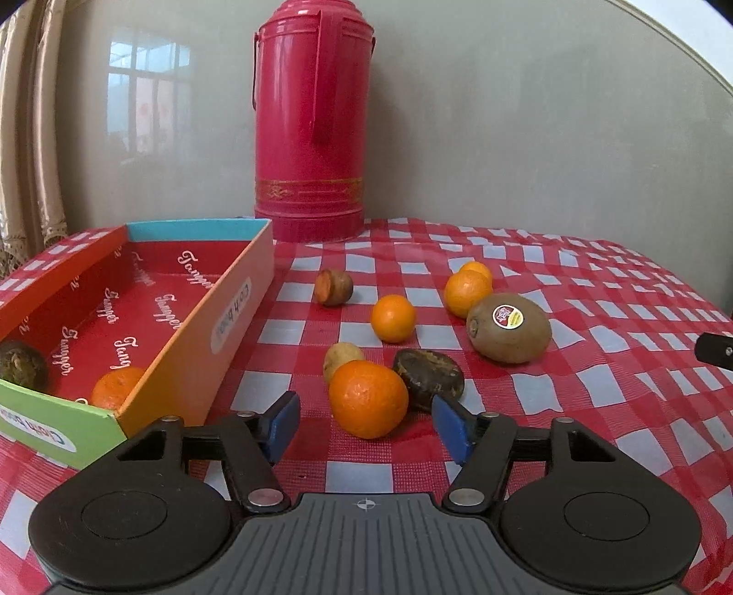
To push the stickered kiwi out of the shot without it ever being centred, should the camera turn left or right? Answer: left
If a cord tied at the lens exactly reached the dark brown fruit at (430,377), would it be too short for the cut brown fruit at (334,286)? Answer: yes
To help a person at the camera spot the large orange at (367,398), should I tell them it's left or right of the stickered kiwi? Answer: left
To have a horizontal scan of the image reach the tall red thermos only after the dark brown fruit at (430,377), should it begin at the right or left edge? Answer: right
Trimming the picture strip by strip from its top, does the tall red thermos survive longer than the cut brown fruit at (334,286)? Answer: no
